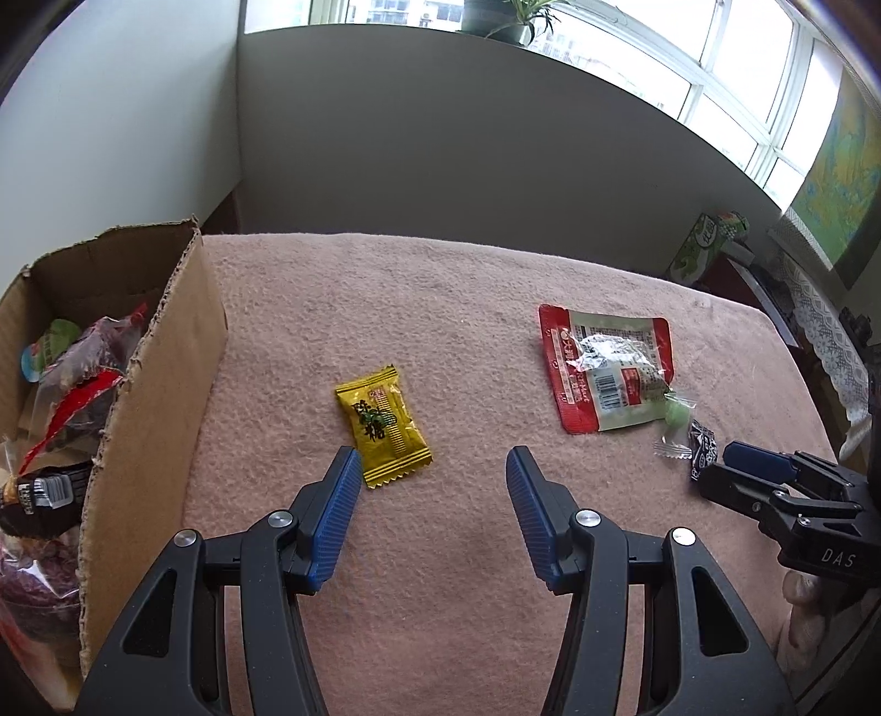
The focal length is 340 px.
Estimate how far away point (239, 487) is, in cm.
11.1
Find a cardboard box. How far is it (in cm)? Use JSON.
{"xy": [157, 267], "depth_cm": 11.8}
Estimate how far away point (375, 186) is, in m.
0.598
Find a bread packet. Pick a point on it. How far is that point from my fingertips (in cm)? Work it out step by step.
Where the fingertips would meet: pixel (433, 454), depth ≈ 13.1 cm
Bread packet: pixel (390, 443), depth ≈ 13.1 cm
Ahead = object depth - fingertip depth = 13.1 - 13.1 = 0.0 cm
Right of the fingertips ≈ -1.7 cm
Down from the fingertips ≈ -0.4 cm
Straight-line distance = sqrt(ahead^2 + right^2 + down^2) = sqrt(0.0^2 + (-1.7)^2 + (-0.4)^2) = 1.7 cm
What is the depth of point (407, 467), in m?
0.130
